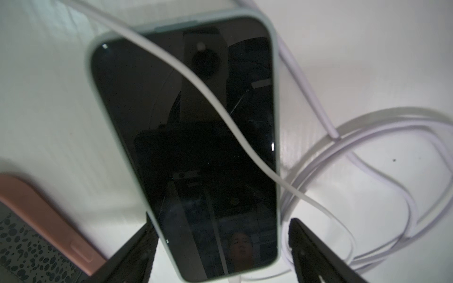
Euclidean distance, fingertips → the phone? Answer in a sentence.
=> The phone is located 2.3 centimeters from the end effector's fingertips.
